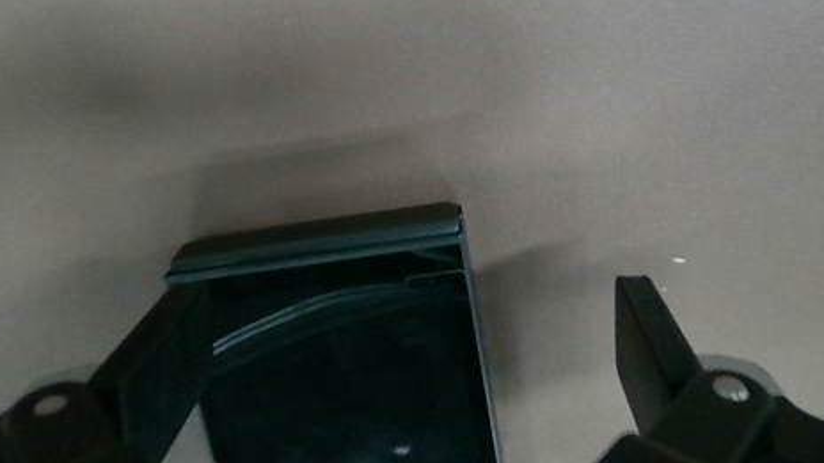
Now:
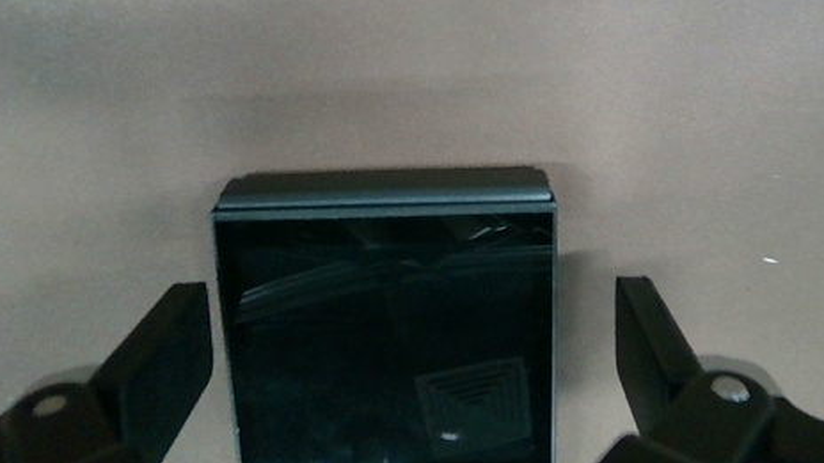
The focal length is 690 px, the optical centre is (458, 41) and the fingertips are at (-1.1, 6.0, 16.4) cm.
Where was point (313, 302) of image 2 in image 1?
[266, 346]
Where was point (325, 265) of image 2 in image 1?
[274, 312]
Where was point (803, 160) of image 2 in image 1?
[694, 166]
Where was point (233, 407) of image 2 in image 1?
[210, 443]
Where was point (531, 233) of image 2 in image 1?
[445, 262]
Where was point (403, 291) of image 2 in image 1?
[343, 327]
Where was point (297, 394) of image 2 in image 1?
[263, 428]
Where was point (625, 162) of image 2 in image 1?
[532, 185]
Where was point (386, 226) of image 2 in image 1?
[323, 270]
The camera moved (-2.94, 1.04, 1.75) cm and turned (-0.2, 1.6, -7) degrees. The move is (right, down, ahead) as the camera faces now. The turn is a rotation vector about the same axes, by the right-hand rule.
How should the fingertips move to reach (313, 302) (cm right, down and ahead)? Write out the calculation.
Same point in image 1: (266, 346)
Lens distortion: small
Corrected for the turn = (266, 346) rotated by (0.2, -1.6, 7) degrees = (209, 319)
Parallax in x = 209 - 313 = -104 px
Pixels from centre = 209 - 458 = -249 px
Depth = (focal length · move right - pixels from centre · move ahead) / parallax = (690 · (-2.94) - (-249) · 1.75) / (-104) = (-2028.6 - (-435.75)) / (-104) = -1592.85 / (-104) = 15.3 cm
Right of the camera = (x - centre x) · depth / focal length = (313 - 458) · 15.3 / 690 = -3.2 cm
Down from the camera = (y - centre y) · depth / focal length = (302 - 41) · 15.3 / 690 = 5.8 cm
From the fingertips = (right, down, depth) - fingertips = (-3.2, 5.8, 15.3) - (-1.1, 6.0, 16.4) = (-2.1, -0.2, -1.1) cm
Would closing now pinch that exact spot? maybe
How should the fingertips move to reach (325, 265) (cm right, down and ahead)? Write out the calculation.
Same point in image 1: (274, 312)
Lens distortion: small
Corrected for the turn = (274, 312) rotated by (0.2, -1.6, 7) degrees = (222, 286)
Parallax in x = 222 - 325 = -103 px
Pixels from centre = 222 - 458 = -236 px
Depth = (focal length · move right - pixels from centre · move ahead) / parallax = (690 · (-2.94) - (-236) · 1.75) / (-103) = (-2028.6 - (-413)) / (-103) = -1615.6 / (-103) = 15.7 cm
Right of the camera = (x - centre x) · depth / focal length = (325 - 458) · 15.7 / 690 = -3.0 cm
Down from the camera = (y - centre y) · depth / focal length = (265 - 41) · 15.7 / 690 = 5.1 cm
From the fingertips = (right, down, depth) - fingertips = (-3.0, 5.1, 15.7) - (-1.1, 6.0, 16.4) = (-1.9, -0.9, -0.7) cm
Would closing now pinch that exact spot? yes
